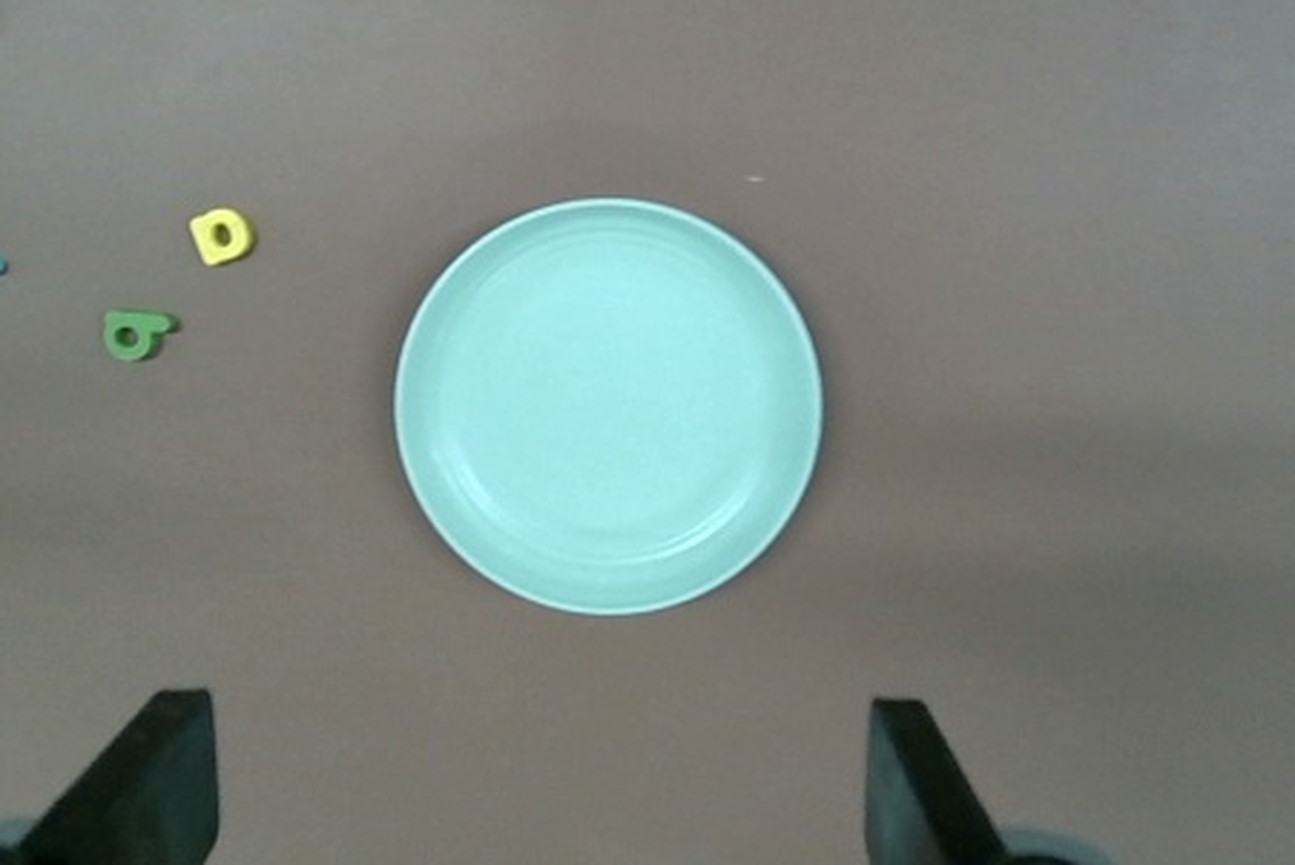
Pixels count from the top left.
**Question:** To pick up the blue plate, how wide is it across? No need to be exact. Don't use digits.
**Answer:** One hundred ninety-eight millimetres

